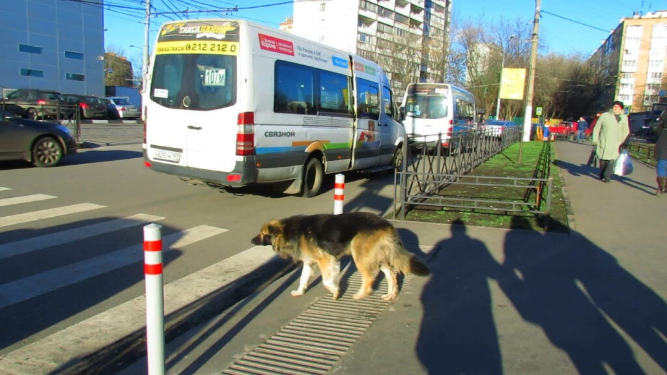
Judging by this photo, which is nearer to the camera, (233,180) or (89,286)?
(89,286)

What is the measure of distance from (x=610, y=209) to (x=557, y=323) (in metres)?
5.80

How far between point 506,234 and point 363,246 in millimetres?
3457

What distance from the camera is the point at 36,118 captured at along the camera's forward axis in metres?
24.0

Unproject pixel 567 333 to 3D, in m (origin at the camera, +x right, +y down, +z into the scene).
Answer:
(1.86, 1.16, 3.92)

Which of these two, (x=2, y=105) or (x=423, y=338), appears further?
(x=2, y=105)

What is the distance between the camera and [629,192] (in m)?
10.7

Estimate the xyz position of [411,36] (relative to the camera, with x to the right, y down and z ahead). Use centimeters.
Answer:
(709, -1362, 4453)

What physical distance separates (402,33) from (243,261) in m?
47.0

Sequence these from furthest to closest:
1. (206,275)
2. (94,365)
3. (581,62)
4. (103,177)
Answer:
(581,62) > (103,177) > (206,275) > (94,365)

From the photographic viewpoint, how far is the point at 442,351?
3.61 m

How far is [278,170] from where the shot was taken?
8.60 metres

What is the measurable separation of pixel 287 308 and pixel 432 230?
3.50m

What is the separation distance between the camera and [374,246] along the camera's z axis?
4.48 m

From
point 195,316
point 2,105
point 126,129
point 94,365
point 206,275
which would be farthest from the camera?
point 126,129

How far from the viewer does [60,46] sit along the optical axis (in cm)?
4400

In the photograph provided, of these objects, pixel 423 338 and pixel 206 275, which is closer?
pixel 423 338

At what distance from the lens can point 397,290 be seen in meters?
4.76

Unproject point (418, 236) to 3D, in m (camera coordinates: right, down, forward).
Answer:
(1.21, 0.70, 7.02)

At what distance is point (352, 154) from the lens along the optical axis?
36.3ft

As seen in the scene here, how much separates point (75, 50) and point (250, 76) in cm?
4500

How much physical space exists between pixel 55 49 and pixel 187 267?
46437mm

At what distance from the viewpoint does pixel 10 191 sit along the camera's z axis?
895 centimetres
